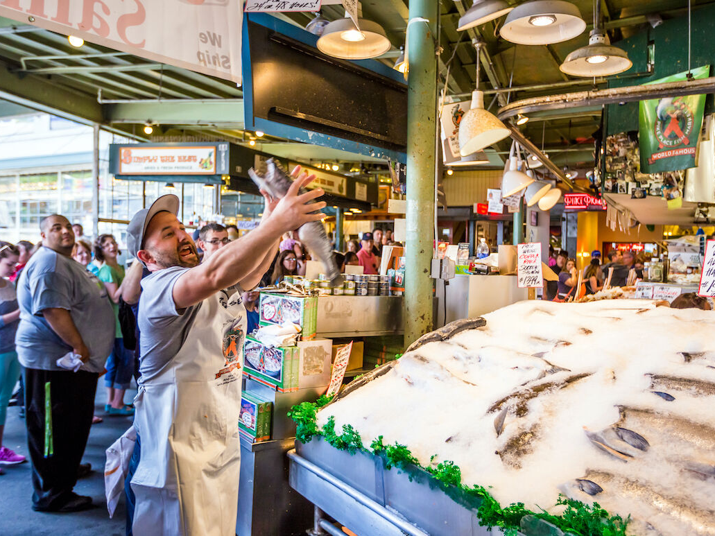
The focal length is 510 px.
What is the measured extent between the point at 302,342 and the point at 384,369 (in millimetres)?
523

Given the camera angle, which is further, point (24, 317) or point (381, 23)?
point (381, 23)

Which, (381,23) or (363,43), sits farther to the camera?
(381,23)

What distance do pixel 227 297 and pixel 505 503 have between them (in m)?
1.32

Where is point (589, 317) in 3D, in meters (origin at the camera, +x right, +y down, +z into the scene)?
(1.32, 0.28, 2.87)

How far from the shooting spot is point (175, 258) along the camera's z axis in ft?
6.76

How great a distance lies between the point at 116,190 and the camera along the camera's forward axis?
12.8 metres

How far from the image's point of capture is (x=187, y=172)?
9908 mm

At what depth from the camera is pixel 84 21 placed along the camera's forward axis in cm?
181

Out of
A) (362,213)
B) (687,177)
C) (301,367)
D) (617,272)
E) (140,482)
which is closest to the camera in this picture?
(140,482)

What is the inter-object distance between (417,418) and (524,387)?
19.2 inches

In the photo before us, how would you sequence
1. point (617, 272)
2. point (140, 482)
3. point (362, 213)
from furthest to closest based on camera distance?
point (362, 213) > point (617, 272) > point (140, 482)

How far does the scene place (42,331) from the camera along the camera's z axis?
3.62 meters

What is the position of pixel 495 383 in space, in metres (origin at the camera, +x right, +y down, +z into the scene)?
(0.65, 0.54, 2.40)

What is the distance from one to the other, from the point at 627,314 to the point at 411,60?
227 cm

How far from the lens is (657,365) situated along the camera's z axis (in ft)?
6.85

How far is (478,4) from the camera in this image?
3118 mm

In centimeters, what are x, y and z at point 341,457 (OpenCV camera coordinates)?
(-8, 90, 243)

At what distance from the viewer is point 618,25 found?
6.52m

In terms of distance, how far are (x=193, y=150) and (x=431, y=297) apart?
7594 millimetres

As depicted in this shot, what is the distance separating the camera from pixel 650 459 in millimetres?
1636

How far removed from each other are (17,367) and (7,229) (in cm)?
1409

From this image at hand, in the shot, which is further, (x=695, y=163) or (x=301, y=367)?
(x=695, y=163)
